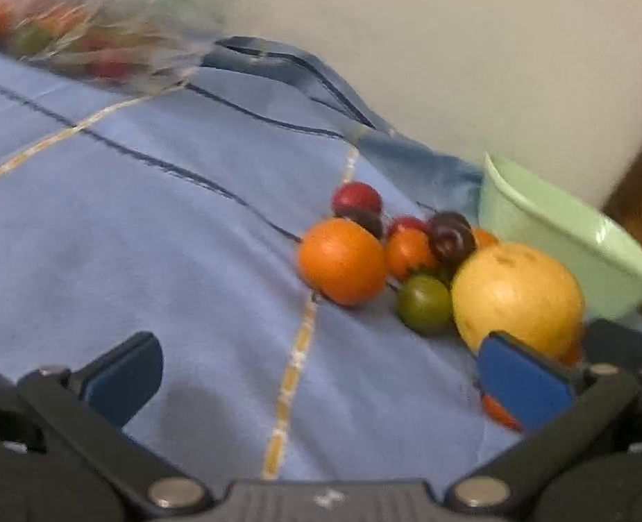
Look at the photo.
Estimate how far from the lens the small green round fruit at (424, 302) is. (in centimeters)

I'd say 23.5 centimeters.

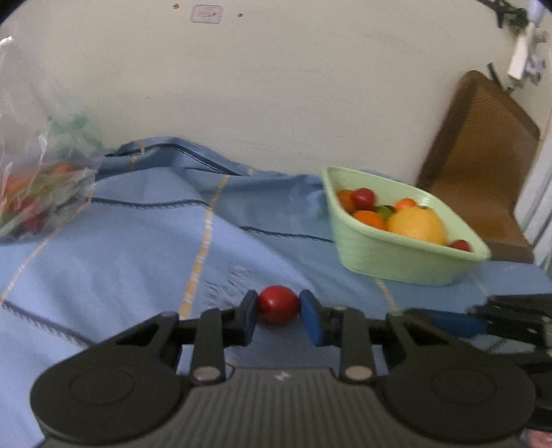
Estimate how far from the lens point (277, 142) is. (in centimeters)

I'd say 31.8 centimeters.

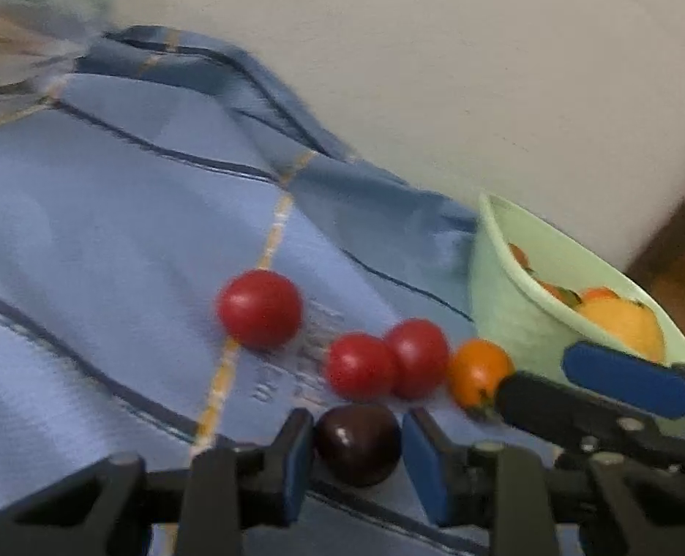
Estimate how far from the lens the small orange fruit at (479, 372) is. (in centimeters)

I'd say 21.6 centimeters.

